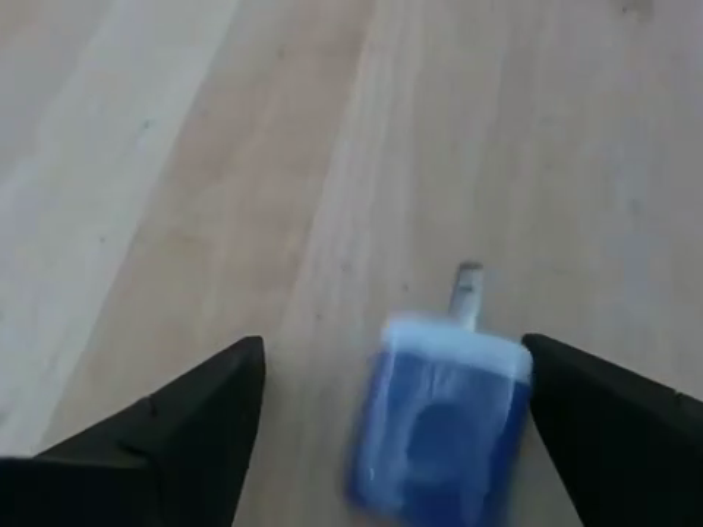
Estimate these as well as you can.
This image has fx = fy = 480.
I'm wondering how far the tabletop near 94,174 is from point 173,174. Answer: My estimate is 2.4 centimetres.
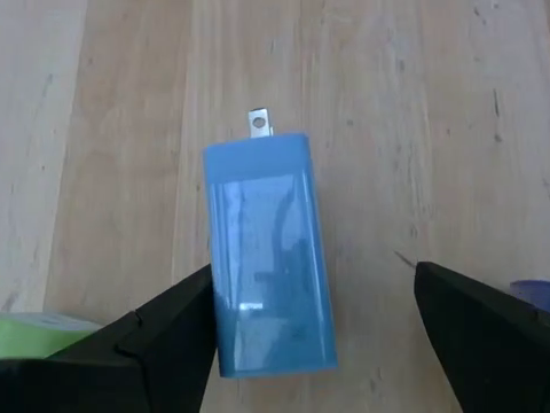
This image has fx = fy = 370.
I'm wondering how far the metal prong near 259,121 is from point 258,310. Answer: My estimate is 7.8 centimetres.
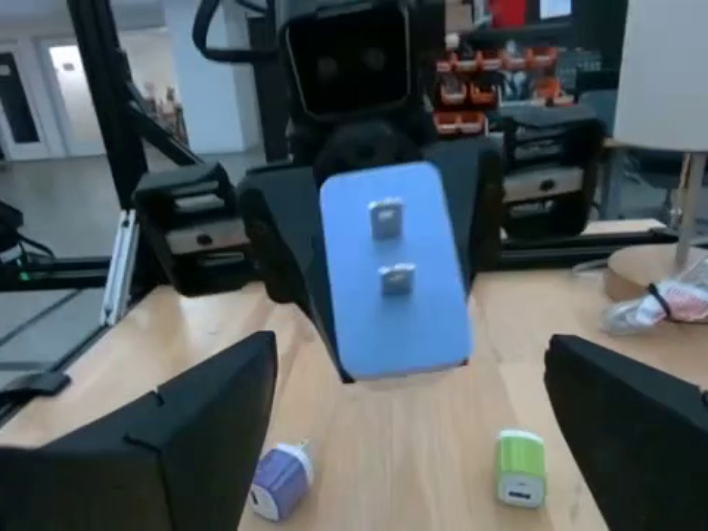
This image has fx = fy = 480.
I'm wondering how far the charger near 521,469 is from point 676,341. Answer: My estimate is 26.0 centimetres.
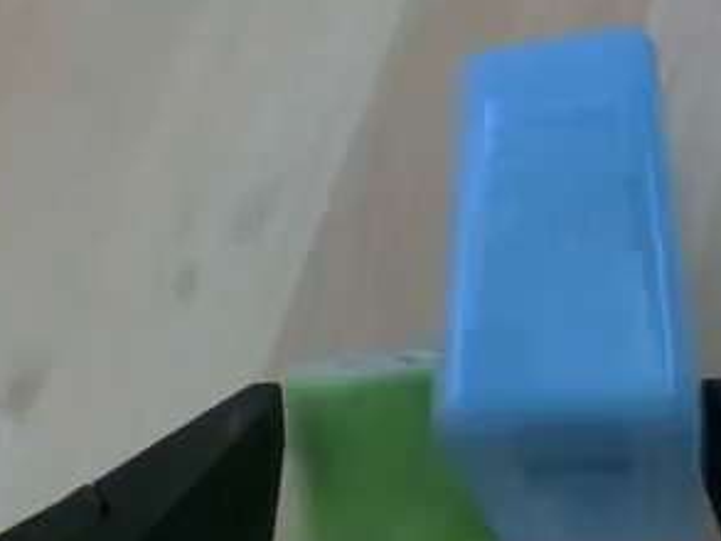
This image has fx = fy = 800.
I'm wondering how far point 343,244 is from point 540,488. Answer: My estimate is 7.1 centimetres.
